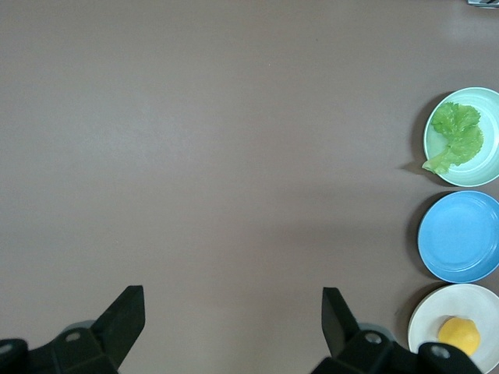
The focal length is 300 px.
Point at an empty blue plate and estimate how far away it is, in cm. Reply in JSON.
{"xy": [459, 236], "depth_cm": 64.2}
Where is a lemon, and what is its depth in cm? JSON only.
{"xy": [458, 334], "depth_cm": 62.8}
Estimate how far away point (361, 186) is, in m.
0.629
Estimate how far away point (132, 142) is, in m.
0.599
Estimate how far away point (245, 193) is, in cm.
61.8
